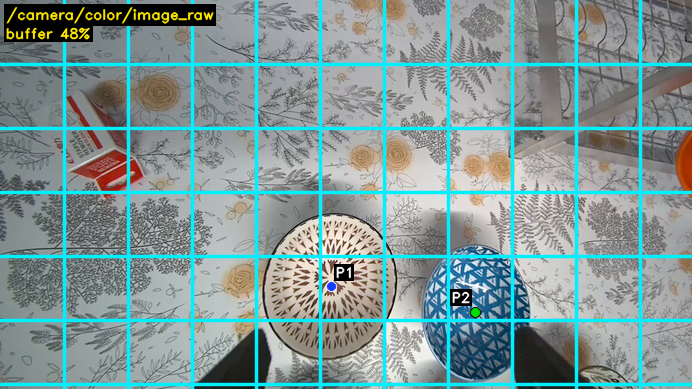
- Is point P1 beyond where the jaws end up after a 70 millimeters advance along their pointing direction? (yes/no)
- Yes.
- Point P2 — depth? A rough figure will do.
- 319 millimeters.
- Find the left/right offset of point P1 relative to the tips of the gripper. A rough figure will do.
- Left 57 millimeters.
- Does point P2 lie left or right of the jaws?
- Right.
